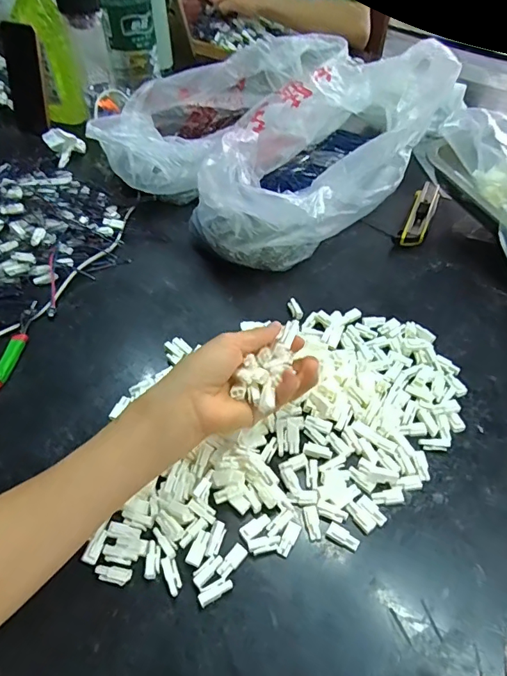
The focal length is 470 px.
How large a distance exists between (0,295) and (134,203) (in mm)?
231

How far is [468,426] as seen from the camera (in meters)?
0.43

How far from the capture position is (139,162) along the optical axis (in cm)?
61.6

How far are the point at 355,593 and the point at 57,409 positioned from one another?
0.31 m

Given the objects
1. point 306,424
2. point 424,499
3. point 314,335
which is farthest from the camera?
point 314,335

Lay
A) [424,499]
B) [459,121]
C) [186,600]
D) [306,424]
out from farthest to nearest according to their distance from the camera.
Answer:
[459,121] > [306,424] > [424,499] > [186,600]

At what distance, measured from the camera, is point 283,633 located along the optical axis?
0.32 m

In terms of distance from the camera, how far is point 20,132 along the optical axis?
36.11 inches

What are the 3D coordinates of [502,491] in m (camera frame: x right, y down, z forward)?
(0.207, 0.128, 0.390)

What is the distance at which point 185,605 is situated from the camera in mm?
333

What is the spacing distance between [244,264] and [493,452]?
0.32m

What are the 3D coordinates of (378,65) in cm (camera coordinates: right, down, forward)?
(18.4, -40.3, 69.2)

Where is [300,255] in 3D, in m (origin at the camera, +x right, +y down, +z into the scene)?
(0.059, -0.103, 0.585)

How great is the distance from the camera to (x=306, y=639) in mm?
320

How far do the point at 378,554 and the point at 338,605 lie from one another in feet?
0.16

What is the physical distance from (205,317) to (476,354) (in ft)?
0.96

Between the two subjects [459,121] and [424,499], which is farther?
[459,121]

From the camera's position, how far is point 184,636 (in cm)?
32.1

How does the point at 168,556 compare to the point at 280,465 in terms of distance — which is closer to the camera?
the point at 168,556

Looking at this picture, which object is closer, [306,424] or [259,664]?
[259,664]

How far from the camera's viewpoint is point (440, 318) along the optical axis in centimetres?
52.6

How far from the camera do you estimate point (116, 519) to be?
14.45 inches

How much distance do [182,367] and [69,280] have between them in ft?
0.98
